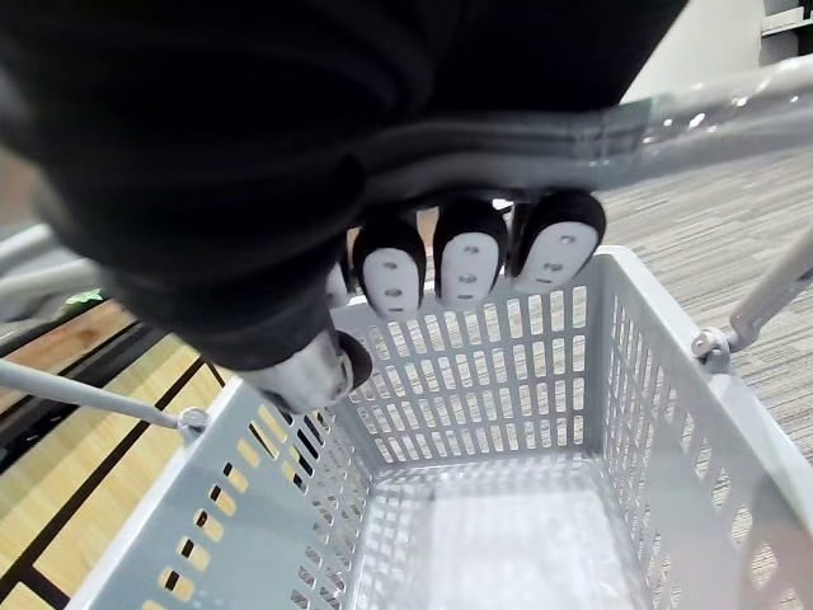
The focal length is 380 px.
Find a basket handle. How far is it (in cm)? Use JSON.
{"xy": [789, 276], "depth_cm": 11.0}
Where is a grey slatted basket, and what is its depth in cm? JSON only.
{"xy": [537, 451], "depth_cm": 34.0}
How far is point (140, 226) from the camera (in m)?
0.05
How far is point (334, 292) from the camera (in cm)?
8.5
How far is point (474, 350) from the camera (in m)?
0.29
